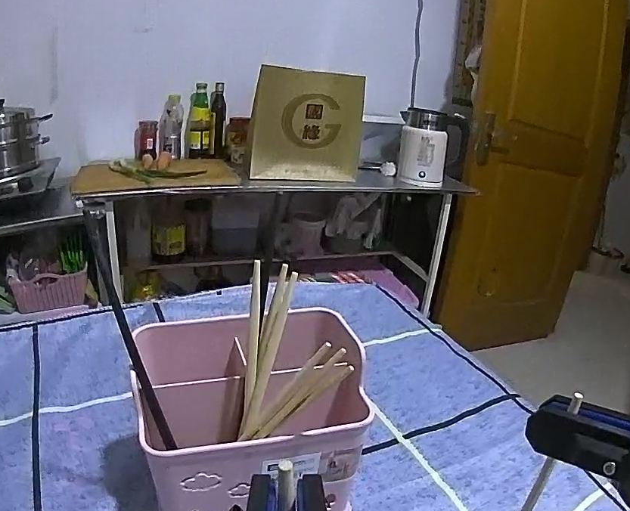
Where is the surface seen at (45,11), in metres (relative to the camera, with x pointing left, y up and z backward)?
(0.835, 0.866, -1.191)

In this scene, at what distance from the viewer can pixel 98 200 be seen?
107.2cm

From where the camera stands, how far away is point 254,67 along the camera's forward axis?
153.0 cm

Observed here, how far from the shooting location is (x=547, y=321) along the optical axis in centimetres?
207.4

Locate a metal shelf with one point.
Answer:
(265, 191)

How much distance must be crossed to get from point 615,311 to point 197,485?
121.99 inches

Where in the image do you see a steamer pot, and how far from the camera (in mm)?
[1,146], 1023 mm

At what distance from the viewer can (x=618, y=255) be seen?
3367 mm

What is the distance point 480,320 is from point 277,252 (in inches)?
34.16

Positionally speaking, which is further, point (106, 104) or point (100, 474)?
point (106, 104)

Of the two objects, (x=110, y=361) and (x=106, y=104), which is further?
(x=106, y=104)

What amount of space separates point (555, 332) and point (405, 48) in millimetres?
1556

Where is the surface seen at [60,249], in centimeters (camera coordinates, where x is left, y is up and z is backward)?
(66.3, 4.5, -110.3)

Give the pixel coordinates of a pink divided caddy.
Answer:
(205, 482)

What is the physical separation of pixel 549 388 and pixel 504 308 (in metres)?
0.387

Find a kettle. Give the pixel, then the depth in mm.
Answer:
[428, 146], 1347 mm

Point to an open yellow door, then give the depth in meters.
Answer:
[538, 119], 1.557 meters

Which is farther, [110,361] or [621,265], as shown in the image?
[621,265]

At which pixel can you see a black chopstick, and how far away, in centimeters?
(146, 384), 26.1 centimeters

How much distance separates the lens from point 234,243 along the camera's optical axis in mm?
1586

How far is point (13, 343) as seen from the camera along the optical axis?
1.539 ft

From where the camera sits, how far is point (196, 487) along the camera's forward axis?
0.825 feet

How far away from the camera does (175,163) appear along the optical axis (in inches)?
52.16
